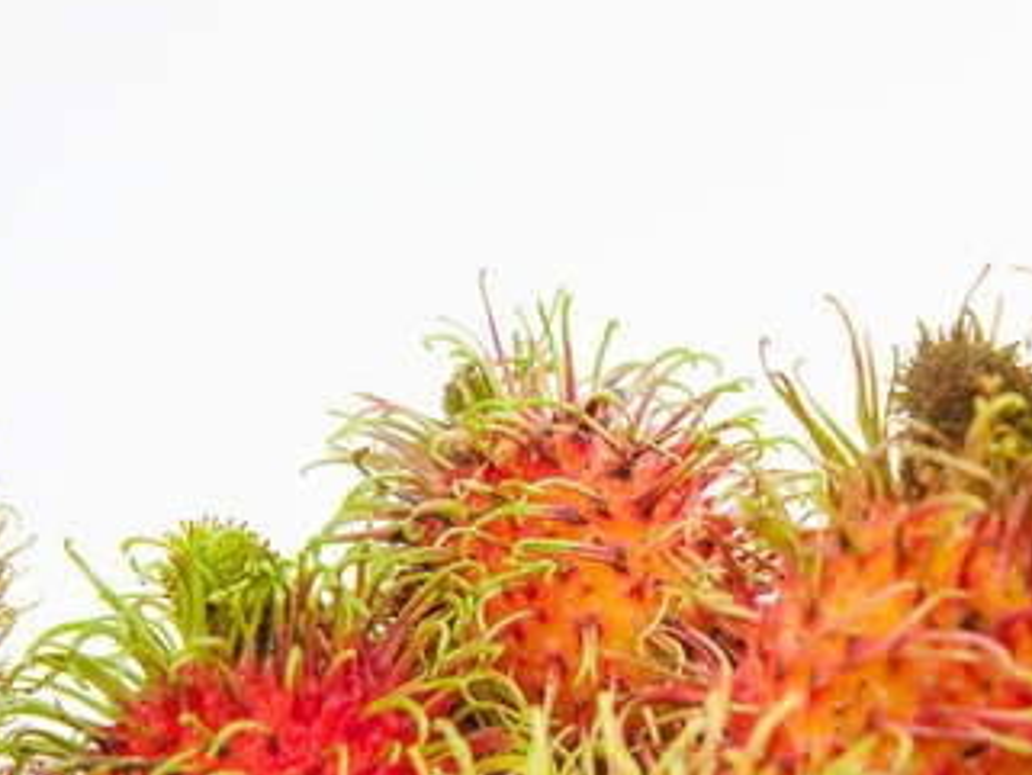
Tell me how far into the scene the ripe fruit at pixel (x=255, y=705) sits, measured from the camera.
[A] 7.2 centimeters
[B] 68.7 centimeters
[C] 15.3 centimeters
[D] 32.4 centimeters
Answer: D
